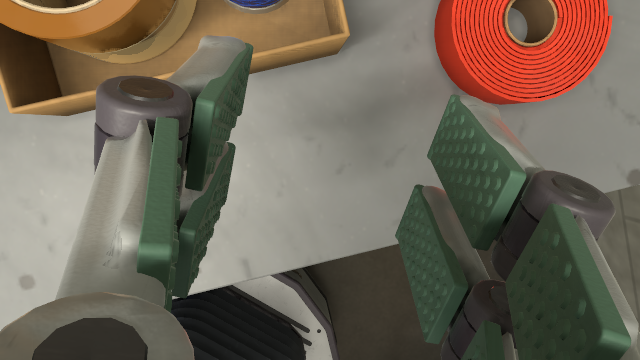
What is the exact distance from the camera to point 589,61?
32.3cm

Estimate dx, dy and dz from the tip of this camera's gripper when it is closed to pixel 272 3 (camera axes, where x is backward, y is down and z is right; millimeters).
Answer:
(-194, -117, -35)

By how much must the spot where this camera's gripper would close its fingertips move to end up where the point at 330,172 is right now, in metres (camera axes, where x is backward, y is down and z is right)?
(-0.229, -0.004, 0.004)

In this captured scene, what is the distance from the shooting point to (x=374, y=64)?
1.153 feet

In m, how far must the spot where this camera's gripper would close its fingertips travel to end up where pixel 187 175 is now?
0.045

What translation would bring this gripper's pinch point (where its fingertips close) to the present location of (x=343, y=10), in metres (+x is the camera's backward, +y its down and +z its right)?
(-0.149, -0.097, 0.010)

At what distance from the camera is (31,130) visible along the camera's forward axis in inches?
13.43

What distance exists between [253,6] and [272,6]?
15 millimetres

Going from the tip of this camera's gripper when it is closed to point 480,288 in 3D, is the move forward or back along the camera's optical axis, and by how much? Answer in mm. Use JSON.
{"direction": "back", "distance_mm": 20}

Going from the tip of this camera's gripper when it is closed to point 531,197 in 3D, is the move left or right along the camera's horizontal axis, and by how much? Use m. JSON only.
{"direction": "right", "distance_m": 0.037}

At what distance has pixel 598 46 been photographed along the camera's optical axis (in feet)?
1.056

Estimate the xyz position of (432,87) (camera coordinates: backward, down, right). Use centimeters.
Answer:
(-35.6, -6.9, 8.3)

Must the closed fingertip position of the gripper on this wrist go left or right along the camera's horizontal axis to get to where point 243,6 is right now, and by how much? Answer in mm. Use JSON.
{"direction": "left", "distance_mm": 55}

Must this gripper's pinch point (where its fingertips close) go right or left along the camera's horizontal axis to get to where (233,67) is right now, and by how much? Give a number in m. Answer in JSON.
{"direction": "left", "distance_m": 0.023}

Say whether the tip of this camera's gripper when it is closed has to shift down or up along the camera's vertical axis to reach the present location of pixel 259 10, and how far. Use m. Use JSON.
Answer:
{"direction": "up", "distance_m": 0.116}

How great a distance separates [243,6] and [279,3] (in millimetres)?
25

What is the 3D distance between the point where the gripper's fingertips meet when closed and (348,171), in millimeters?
231

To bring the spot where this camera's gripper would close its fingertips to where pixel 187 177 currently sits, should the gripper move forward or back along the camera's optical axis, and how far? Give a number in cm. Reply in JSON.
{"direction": "back", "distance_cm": 3.3}

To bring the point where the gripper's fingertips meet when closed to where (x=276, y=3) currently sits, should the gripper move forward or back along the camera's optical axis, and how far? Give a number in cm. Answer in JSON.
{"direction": "forward", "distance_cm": 20.2}
